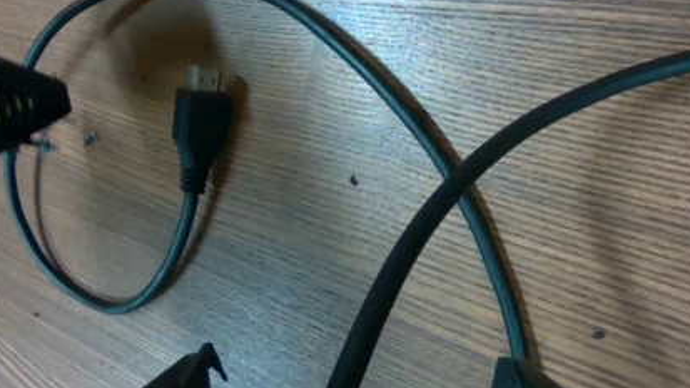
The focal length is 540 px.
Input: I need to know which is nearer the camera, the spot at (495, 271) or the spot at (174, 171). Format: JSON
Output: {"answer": "spot at (495, 271)"}
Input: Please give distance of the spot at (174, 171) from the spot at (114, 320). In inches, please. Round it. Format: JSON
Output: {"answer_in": 3}
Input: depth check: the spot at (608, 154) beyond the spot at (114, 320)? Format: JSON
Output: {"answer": false}
